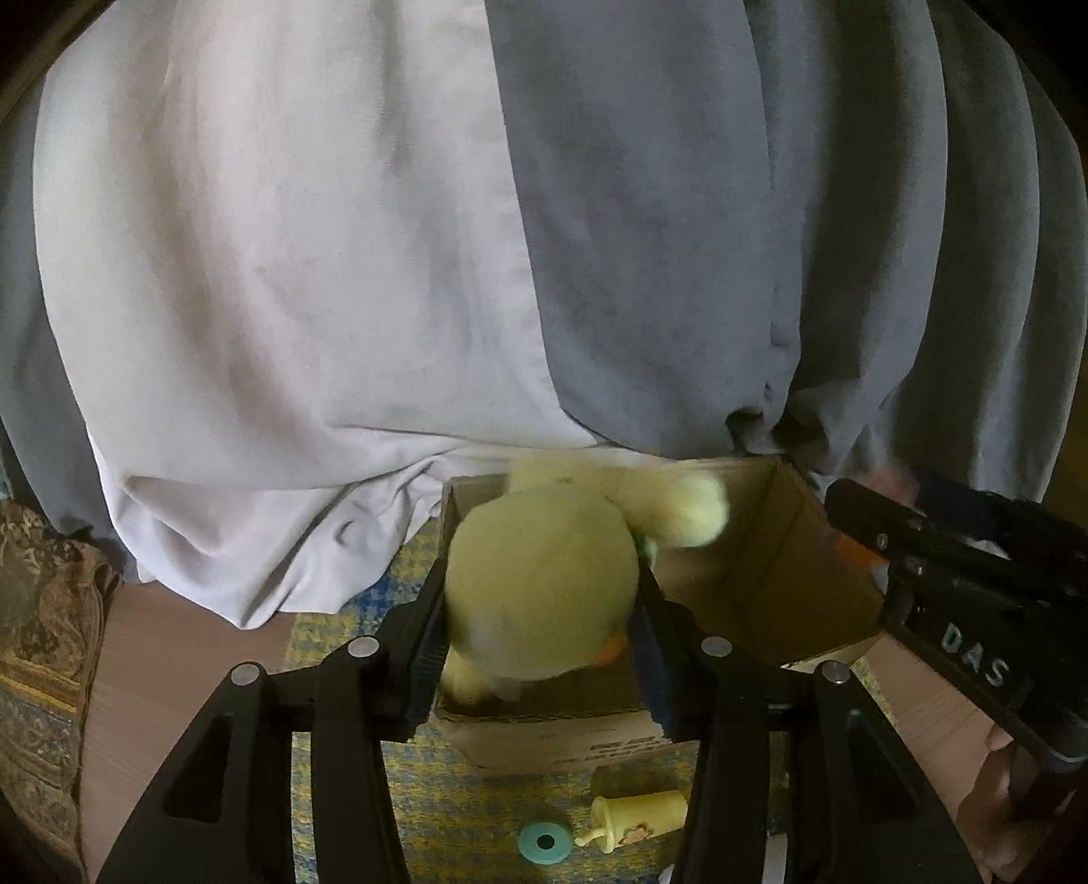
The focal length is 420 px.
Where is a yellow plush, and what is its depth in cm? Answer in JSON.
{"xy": [542, 572], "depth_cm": 8.5}
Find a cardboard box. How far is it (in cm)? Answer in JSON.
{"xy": [772, 587], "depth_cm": 27.8}
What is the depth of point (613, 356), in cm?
34.0
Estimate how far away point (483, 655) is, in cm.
8.5
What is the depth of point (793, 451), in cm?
39.1
